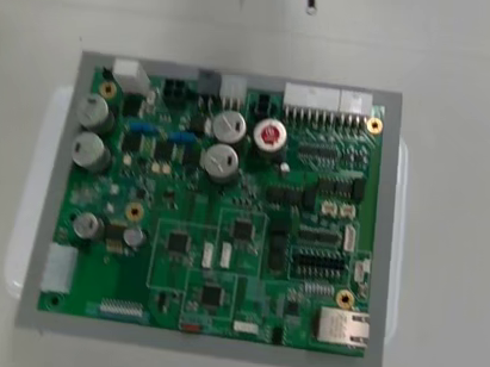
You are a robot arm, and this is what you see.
(1) Does the board fit in 30cm of space side to side?
Solution: yes
